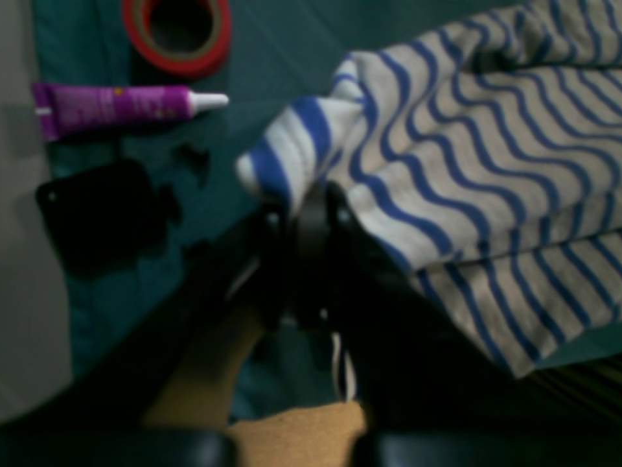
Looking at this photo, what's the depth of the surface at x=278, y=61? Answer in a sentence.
The photo places the surface at x=278, y=61 at a depth of 18.3 centimeters.
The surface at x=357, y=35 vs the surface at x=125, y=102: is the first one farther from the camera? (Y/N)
Y
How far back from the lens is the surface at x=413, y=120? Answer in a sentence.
Seen from the camera, the surface at x=413, y=120 lies at a depth of 17.7 centimeters.
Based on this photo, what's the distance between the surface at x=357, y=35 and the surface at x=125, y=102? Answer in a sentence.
The distance separating the surface at x=357, y=35 and the surface at x=125, y=102 is roughly 12.1 centimeters.
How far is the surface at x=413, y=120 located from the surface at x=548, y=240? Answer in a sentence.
The distance from the surface at x=413, y=120 to the surface at x=548, y=240 is 10.0 centimeters.
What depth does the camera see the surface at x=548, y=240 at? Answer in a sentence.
The depth of the surface at x=548, y=240 is 19.3 centimeters.
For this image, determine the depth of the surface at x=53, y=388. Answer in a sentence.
As far as I can tell, the surface at x=53, y=388 is 18.4 centimeters from the camera.
